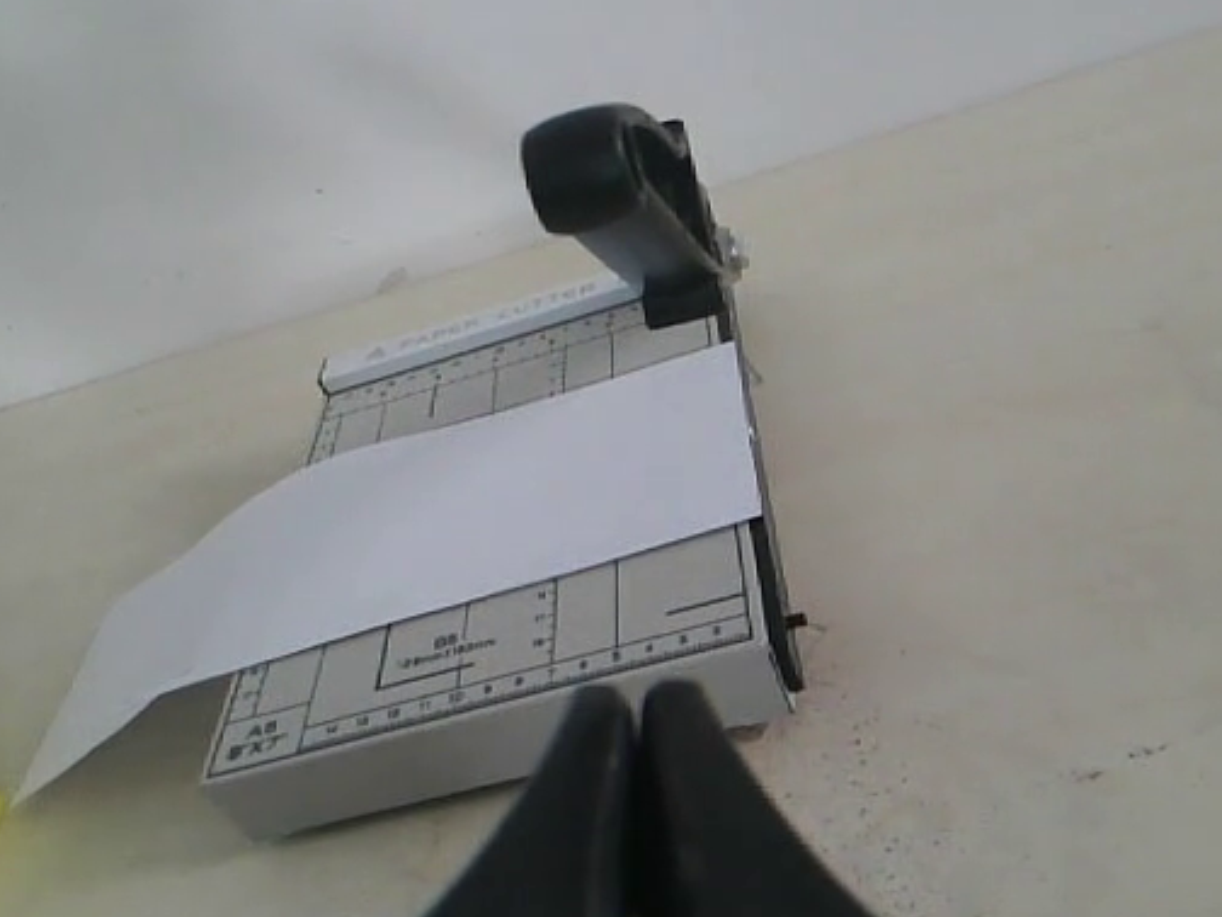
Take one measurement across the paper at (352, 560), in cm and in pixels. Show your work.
Actual span ≈ 25.3 cm
Endpoints: (83, 665), (743, 409)
Apparent span = sqrt((743 - 83)^2 + (665 - 409)^2) = 708 px
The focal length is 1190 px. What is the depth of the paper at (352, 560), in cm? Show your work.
Distance from the camera = focal length * actual span / apparent span = 1190 * 25.3 / 708 = 42.5 cm
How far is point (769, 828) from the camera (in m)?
0.088
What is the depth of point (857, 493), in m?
0.416
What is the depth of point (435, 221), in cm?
63.6
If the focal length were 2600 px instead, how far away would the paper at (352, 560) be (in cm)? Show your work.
Distance from the camera = focal length * actual span / apparent span = 2600 * 25.3 / 708 = 92.9 cm
